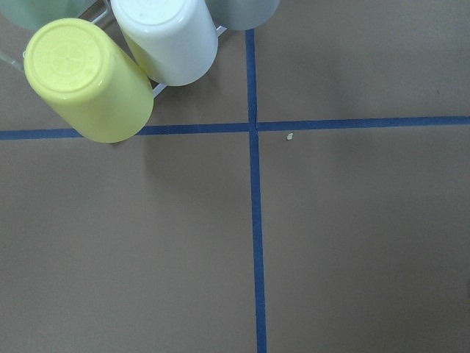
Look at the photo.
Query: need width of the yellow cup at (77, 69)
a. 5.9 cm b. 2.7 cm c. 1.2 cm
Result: a.
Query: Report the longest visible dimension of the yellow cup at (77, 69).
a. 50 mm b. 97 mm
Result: b.
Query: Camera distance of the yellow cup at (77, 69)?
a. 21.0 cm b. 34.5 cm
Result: a.
